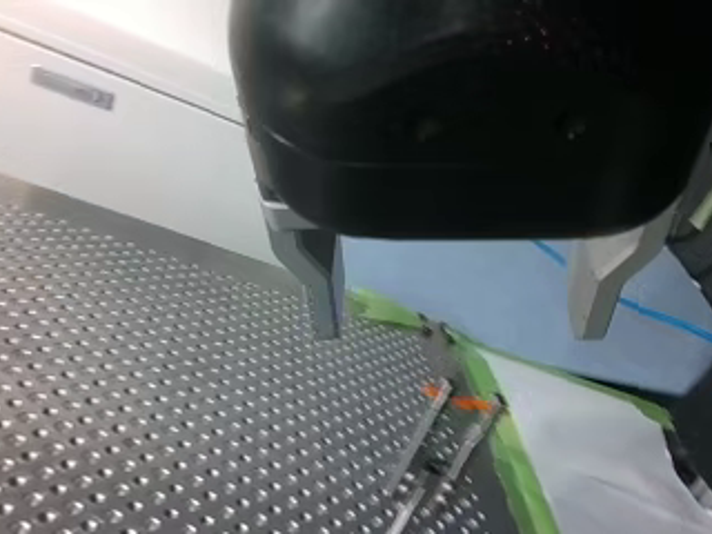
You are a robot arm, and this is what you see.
**Checking: how far is point (70, 265) from my camera right now?
Options: 31.5 centimeters | 58.1 centimeters | 107.1 centimeters**
58.1 centimeters

**how far between point (426, 256) and point (699, 361)
Options: 30.2 centimeters | 43.3 centimeters | 62.1 centimeters**
43.3 centimeters

**Tell me the distance from the viewpoint to point (96, 41).
Options: 79.8 centimeters | 165.5 centimeters | 114.9 centimeters**
114.9 centimeters

**What's the camera depth reading for point (699, 361)?
Options: 48.5 centimeters | 95.9 centimeters**
95.9 centimeters

